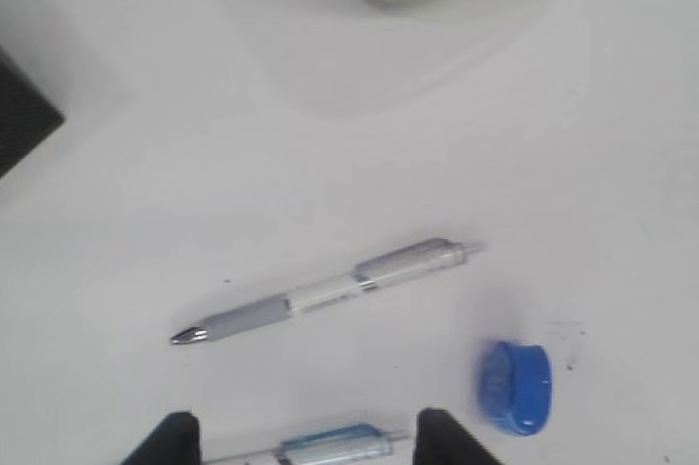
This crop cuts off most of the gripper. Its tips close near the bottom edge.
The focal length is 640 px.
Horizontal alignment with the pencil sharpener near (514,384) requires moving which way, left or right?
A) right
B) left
A
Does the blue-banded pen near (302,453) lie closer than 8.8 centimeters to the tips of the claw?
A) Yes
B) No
B
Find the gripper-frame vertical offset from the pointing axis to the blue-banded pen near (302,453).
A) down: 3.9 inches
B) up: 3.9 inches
A
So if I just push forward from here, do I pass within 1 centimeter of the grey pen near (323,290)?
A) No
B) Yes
A
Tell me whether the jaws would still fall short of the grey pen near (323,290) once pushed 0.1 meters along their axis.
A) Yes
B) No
A
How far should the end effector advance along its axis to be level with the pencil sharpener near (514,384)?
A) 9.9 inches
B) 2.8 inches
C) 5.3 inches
C
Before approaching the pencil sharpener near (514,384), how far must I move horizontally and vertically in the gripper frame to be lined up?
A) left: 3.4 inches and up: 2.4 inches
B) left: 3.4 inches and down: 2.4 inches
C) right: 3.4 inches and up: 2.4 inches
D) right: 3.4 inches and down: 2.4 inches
D
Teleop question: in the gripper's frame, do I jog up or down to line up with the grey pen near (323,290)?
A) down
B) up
A
